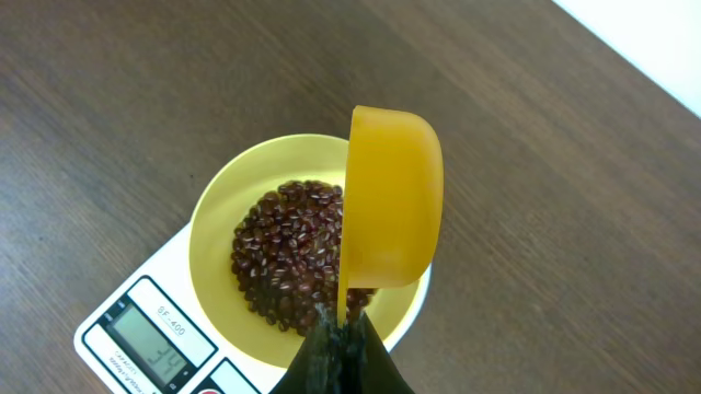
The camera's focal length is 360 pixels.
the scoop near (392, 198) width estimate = 3.0 cm
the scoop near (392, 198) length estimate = 5.8 cm
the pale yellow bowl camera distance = 20.6 cm
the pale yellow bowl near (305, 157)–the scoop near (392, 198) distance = 11.0 cm
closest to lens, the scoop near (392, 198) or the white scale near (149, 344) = the scoop
